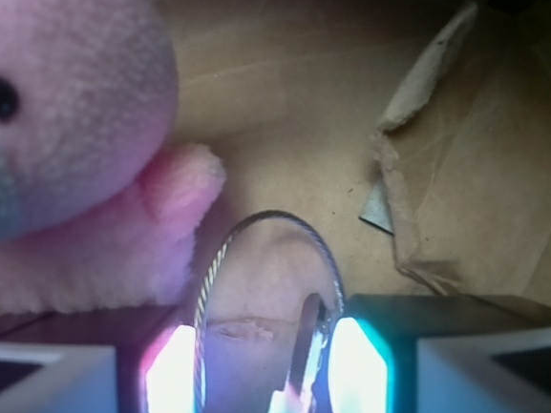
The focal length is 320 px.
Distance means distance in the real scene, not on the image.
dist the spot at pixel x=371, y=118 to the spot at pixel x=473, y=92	24 mm
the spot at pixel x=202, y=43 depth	83 mm
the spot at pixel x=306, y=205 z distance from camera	73 mm
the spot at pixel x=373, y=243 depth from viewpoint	70 mm
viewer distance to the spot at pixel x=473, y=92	75 mm
